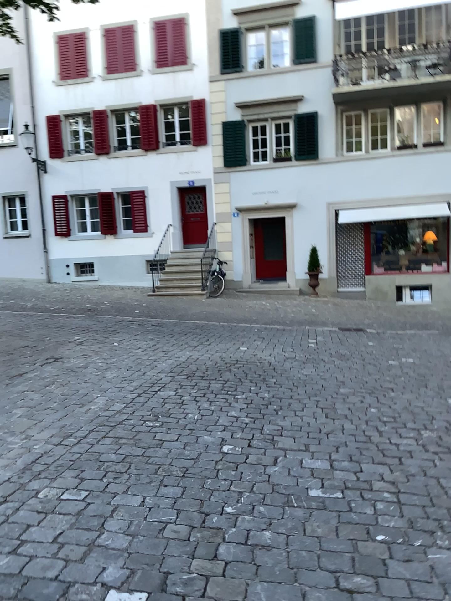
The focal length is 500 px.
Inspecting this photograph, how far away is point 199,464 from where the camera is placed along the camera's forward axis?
3102 mm

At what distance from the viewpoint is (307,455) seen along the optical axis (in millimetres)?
3252

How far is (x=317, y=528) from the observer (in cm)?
238

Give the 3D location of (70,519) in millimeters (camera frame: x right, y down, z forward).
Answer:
(-757, 1105, 2463)

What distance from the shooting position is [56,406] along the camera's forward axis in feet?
13.9

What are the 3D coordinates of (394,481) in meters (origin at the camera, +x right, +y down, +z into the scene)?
(0.98, 1.08, 2.88)

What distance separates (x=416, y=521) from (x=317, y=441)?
1.09 m

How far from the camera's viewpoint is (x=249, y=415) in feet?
13.4

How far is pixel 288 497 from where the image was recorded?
2682 mm

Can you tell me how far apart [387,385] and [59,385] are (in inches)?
127

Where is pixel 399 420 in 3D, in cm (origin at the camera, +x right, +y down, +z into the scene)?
(137, 99, 394)

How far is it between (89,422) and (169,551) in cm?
182

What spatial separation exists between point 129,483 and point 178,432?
851 mm

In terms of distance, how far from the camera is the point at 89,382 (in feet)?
16.2

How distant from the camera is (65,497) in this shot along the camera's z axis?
2.67m

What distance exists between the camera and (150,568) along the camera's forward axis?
208cm
